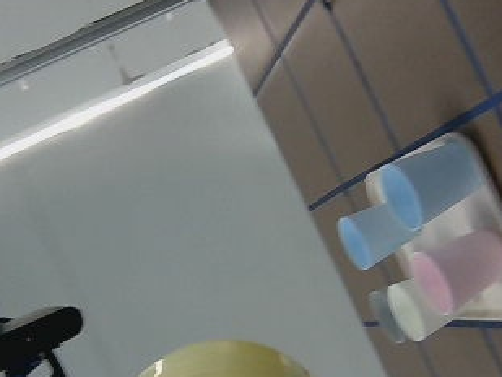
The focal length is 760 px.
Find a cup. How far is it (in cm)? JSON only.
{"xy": [424, 182], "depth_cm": 76.9}
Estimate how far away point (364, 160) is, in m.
1.06
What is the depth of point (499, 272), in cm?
81.1
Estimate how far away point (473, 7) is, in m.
0.68
